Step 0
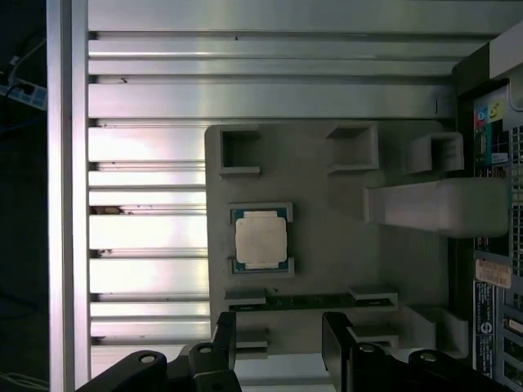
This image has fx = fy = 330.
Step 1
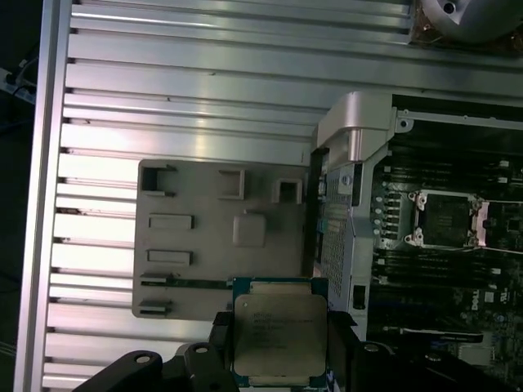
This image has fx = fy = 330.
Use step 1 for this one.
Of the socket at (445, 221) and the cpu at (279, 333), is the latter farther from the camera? No.
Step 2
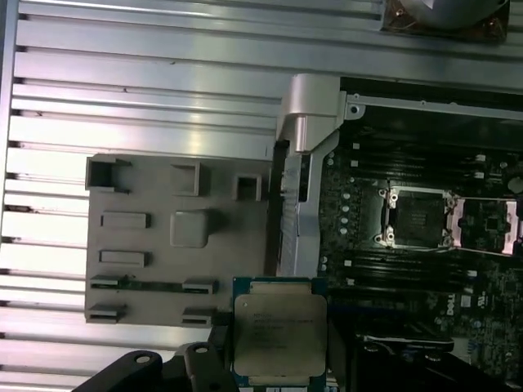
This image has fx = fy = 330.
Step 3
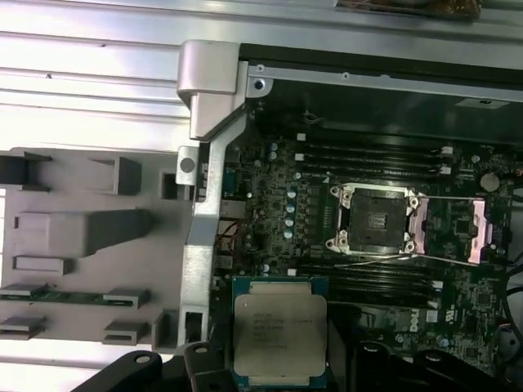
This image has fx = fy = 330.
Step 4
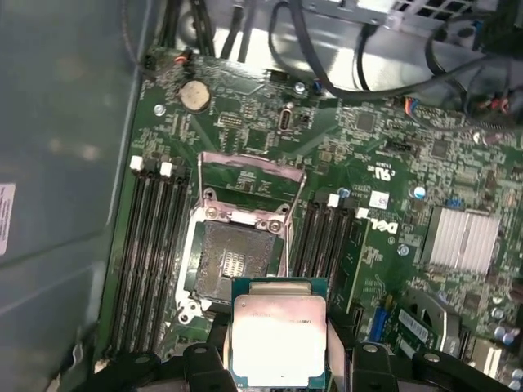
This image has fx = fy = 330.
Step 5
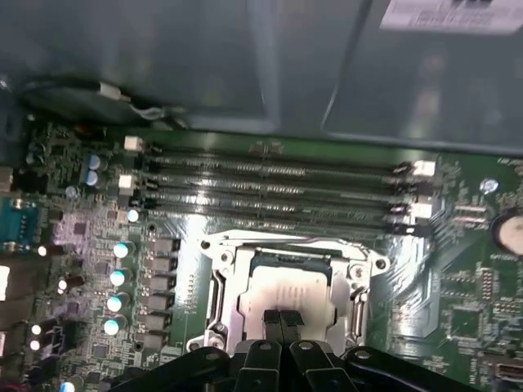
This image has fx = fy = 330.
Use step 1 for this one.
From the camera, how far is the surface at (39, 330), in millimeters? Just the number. 422
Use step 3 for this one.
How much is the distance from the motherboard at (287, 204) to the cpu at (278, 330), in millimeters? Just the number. 195
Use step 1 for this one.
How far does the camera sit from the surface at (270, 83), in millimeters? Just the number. 430
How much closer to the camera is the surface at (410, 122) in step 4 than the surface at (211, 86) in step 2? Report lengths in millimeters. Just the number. 168
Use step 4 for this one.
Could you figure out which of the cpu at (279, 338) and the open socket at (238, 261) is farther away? open socket
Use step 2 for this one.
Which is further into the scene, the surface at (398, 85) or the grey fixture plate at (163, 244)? grey fixture plate at (163, 244)
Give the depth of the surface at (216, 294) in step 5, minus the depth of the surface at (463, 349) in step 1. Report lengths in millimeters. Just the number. -239
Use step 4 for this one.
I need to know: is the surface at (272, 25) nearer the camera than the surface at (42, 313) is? No.
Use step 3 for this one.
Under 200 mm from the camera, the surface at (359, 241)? No.
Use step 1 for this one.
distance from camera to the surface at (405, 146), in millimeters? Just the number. 413
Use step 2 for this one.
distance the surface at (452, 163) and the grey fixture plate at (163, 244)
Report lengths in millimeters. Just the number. 363
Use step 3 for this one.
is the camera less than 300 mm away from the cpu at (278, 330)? Yes.
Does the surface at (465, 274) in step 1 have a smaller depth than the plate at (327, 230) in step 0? No.
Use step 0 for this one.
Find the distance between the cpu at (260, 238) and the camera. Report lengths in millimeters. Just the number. 274
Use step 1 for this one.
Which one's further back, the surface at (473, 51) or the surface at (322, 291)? surface at (473, 51)
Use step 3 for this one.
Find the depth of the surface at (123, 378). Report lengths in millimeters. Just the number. 91
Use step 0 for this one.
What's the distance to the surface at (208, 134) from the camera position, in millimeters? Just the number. 286
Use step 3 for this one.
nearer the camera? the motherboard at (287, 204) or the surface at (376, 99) surface at (376, 99)
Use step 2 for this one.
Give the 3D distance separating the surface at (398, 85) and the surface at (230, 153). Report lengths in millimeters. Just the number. 218
